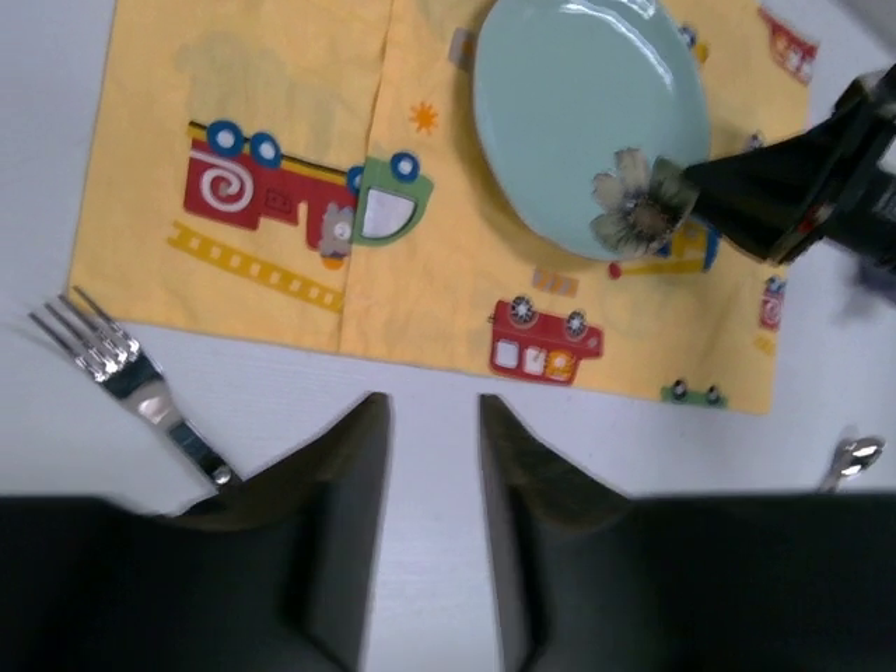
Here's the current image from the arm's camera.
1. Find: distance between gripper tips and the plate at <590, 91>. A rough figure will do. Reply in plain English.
My estimate: 13 inches.
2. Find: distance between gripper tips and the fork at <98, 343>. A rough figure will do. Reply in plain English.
My estimate: 7 inches.
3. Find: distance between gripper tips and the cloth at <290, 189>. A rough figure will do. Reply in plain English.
My estimate: 7 inches.
